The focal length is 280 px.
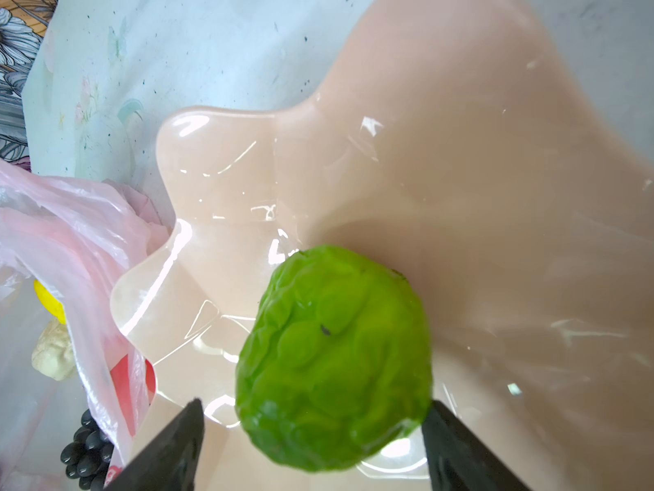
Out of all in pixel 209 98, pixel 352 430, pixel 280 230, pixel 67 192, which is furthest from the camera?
pixel 209 98

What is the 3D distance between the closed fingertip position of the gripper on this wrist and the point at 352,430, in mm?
21

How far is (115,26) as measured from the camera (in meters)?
0.270

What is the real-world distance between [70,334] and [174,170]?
0.367ft

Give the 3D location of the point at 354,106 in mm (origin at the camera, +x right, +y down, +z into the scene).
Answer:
(8, -38, 83)

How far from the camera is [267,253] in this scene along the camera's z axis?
139mm

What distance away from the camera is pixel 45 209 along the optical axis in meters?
0.154

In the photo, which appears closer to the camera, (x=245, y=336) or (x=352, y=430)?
(x=352, y=430)

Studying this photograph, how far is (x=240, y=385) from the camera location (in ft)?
0.286

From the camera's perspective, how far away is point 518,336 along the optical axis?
0.107 meters

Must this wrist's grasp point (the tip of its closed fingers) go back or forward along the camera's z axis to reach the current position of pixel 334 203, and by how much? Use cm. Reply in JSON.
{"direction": "forward", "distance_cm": 2.0}

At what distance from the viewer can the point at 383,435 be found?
0.255 feet

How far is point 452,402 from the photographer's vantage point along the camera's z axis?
12.0 centimetres

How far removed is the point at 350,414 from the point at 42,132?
0.619 m

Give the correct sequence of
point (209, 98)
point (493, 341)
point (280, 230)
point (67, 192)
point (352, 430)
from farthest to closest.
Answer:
point (209, 98) → point (67, 192) → point (280, 230) → point (493, 341) → point (352, 430)

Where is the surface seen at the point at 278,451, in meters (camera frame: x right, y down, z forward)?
(-0.015, 0.058, 0.079)

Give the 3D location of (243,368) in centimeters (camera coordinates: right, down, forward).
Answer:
(-2.8, 3.8, 8.8)

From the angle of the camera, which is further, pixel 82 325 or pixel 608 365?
pixel 82 325

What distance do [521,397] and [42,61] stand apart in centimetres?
65.2

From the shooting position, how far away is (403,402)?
8.0 centimetres

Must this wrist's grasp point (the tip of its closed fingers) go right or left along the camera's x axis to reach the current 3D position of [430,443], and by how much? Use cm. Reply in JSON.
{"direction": "right", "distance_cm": 3.8}

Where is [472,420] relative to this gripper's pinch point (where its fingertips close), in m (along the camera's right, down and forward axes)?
(0.067, 0.014, 0.025)

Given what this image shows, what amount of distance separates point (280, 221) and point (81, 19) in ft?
1.283

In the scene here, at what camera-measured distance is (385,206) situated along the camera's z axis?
106mm

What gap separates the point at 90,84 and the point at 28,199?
0.766ft

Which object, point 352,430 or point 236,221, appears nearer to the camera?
point 352,430
